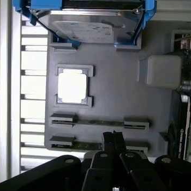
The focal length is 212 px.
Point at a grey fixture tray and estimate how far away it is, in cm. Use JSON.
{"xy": [139, 104], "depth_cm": 32.1}
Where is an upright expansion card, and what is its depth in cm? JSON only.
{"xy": [184, 110], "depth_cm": 24.5}
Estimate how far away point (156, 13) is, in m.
0.323
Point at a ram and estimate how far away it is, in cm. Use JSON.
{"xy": [99, 122], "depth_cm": 32.4}
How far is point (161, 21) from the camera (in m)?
0.317
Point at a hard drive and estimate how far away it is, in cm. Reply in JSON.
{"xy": [85, 29], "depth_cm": 23.3}
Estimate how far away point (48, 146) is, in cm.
32.8
